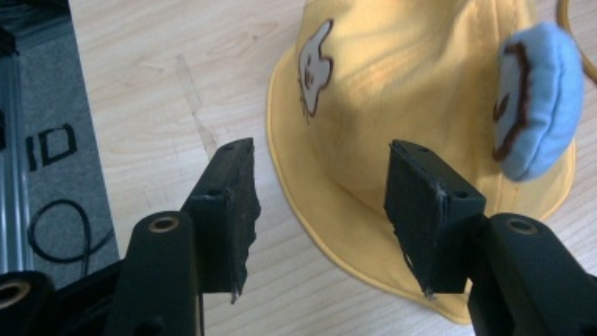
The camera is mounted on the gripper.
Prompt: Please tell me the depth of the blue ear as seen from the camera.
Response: It's 83 mm away.

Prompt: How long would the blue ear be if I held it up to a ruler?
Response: Maybe 41 mm.

